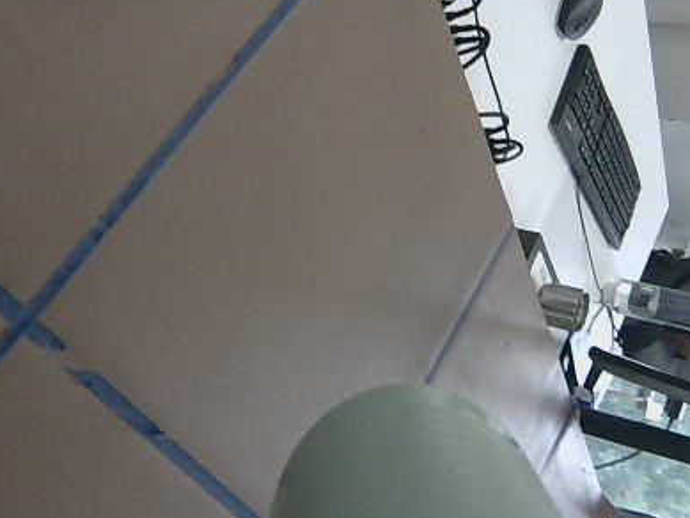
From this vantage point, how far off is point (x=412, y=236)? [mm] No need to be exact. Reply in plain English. Maybe 753 mm.
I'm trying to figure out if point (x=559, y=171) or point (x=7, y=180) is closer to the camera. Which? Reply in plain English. Closer: point (x=7, y=180)
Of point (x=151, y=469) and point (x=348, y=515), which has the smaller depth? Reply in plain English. Point (x=348, y=515) is closer.
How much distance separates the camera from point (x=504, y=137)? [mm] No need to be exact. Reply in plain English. Roughly 900 mm.
